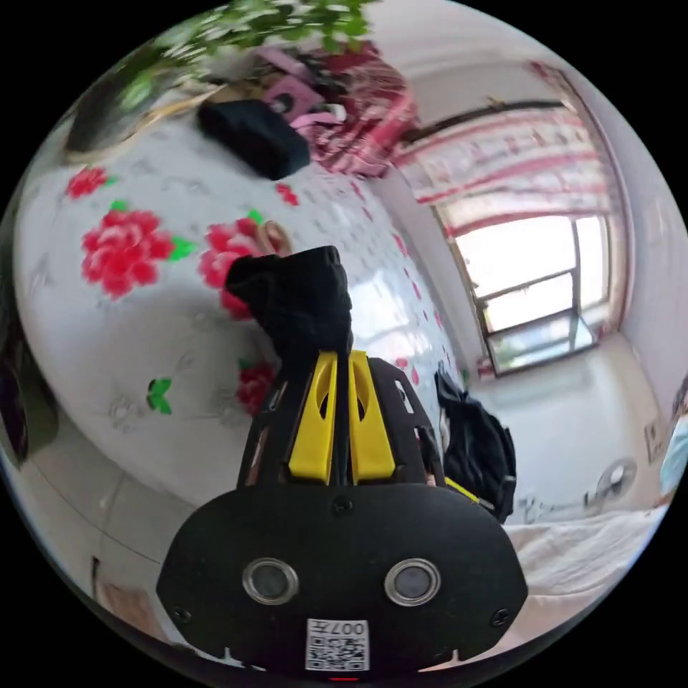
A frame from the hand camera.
point column 453, row 282 camera range (centimetres): 149.2
distance between point column 453, row 282 and point column 404, row 211 (centimetres): 69.7
point column 444, row 442/point column 383, row 302 farther from lens: point column 444, row 442
camera-to-point column 390, row 254 distance (centimetres): 88.0
Distance (point column 383, row 302, point column 390, row 254) (centimetres): 41.9
depth reading for point column 404, row 211 (centimetres): 122.8
